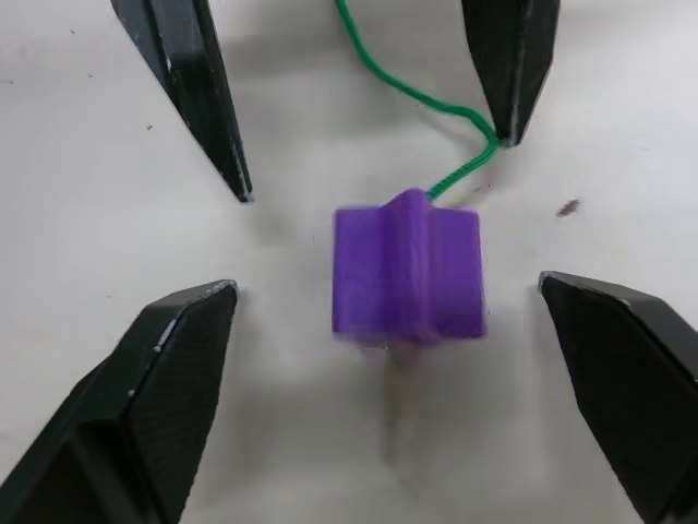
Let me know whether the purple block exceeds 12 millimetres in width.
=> Yep
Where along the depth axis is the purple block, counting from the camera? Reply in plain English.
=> Its depth is about 84 millimetres.
